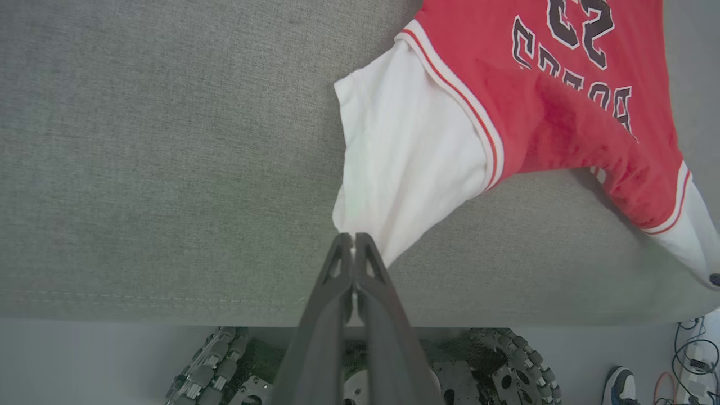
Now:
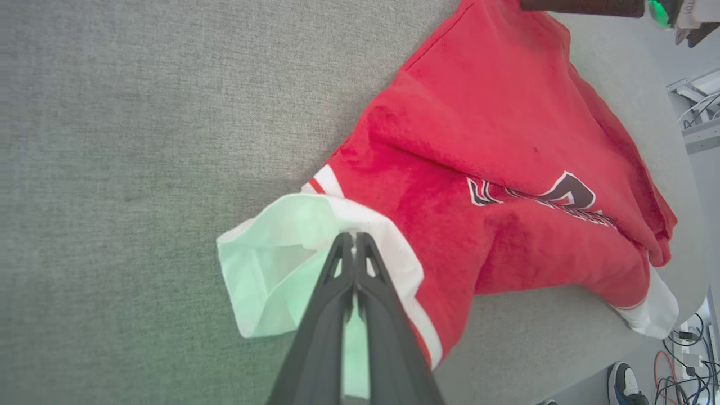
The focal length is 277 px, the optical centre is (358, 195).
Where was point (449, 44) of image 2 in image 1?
out of view
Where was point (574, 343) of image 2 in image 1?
[590, 265]
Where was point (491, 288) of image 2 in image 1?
[533, 165]
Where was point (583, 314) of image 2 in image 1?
[604, 243]
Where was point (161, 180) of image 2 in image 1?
[313, 15]
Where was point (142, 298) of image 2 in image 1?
[288, 91]
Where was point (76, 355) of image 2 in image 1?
[239, 117]
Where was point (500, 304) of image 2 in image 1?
[535, 200]
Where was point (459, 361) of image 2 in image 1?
[491, 233]
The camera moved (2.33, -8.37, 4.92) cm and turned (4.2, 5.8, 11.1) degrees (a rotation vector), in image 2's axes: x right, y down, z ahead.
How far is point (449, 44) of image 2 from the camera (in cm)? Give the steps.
Same point in image 1: out of view, so can't triangulate
Estimated depth: about 19.3 cm
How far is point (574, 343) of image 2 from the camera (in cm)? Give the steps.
Same point in image 1: (590, 265)
Lens distortion: too large to triangulate
Estimated depth: about 23.2 cm
